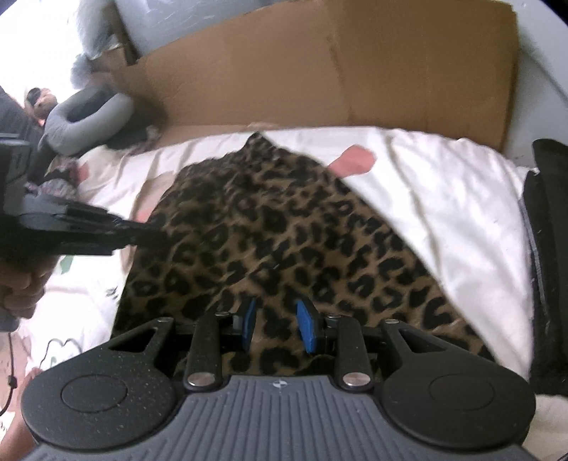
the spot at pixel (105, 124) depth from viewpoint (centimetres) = 50.0
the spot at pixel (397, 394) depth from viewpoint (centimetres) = 5.0
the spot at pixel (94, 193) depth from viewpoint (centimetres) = 44.7
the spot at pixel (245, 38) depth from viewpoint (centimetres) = 32.8
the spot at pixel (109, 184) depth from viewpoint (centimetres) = 45.0
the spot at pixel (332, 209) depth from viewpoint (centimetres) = 23.5
